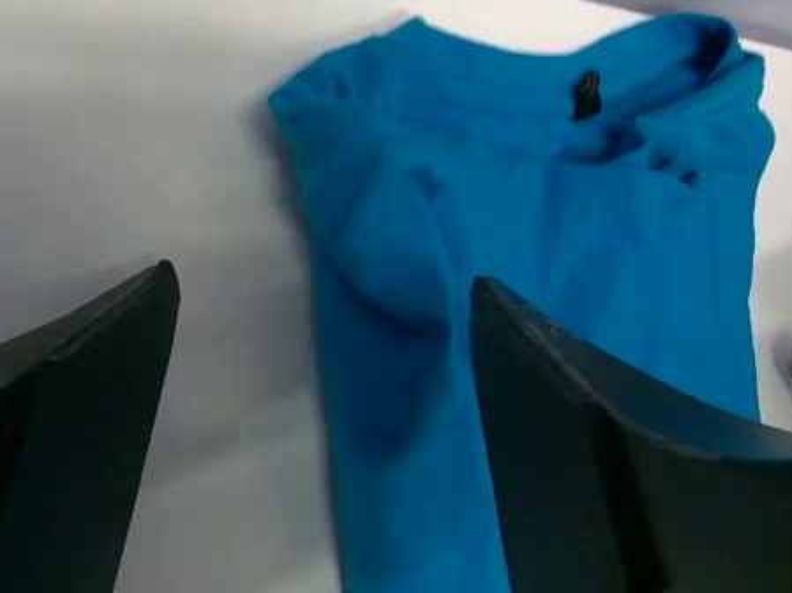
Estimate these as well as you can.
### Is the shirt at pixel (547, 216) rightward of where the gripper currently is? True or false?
true

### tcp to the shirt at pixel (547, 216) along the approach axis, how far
around 0.061 meters

